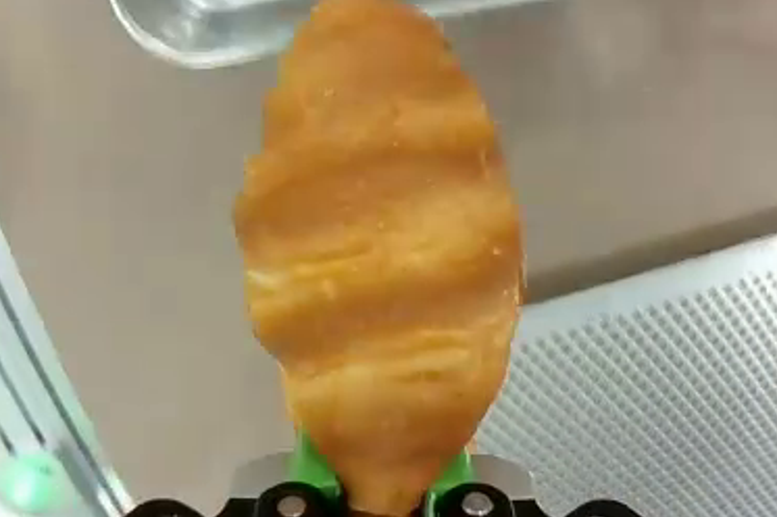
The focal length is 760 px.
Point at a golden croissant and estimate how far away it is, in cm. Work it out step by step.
Pixel: (373, 213)
Edge pixels: (247, 273), (519, 231)
Size in pixels = sqrt((519 - 247)**2 + (273 - 231)**2) = 275 px
Actual size ~ 4.2 cm
Distance from the camera = focal length * actual size / size in pixels = 760 * 4.2 / 275 = 11.6 cm
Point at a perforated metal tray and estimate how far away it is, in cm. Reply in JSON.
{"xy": [665, 390], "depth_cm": 35.9}
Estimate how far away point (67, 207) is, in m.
0.30
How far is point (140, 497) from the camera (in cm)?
35.5
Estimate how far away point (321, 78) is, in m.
0.11
